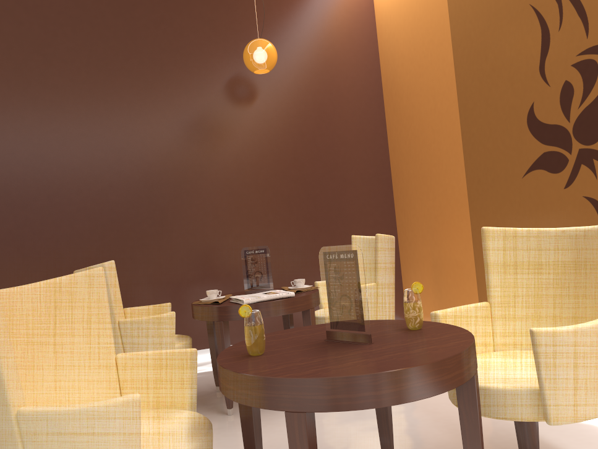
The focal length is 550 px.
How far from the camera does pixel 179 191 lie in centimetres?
506

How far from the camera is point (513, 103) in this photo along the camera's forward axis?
11.1 ft

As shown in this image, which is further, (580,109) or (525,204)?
(525,204)

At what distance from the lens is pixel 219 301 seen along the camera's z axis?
3456 millimetres

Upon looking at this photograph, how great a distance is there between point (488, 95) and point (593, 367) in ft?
7.47

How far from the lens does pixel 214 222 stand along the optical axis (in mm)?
5147

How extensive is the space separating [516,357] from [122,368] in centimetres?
160

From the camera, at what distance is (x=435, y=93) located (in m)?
4.41

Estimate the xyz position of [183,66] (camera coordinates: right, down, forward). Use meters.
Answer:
(-1.08, -1.47, 5.13)

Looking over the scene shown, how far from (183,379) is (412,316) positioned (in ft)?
2.87

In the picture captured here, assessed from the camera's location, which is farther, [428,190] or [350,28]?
[350,28]

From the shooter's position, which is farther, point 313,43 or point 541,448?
point 313,43

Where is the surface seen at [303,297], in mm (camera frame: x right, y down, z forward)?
(31, 462, 3469)

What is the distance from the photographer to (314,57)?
5440 millimetres

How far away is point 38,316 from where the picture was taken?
194cm

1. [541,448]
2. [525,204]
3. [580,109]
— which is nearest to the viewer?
[541,448]

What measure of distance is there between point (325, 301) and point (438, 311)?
2.10 ft

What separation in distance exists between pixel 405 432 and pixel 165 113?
355 cm

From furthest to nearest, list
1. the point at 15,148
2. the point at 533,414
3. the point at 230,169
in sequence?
the point at 230,169
the point at 15,148
the point at 533,414

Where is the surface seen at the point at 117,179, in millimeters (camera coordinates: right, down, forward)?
(-1618, -403, 4896)

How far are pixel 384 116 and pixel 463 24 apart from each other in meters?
1.73

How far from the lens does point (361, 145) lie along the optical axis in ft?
18.1

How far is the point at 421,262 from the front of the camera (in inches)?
197
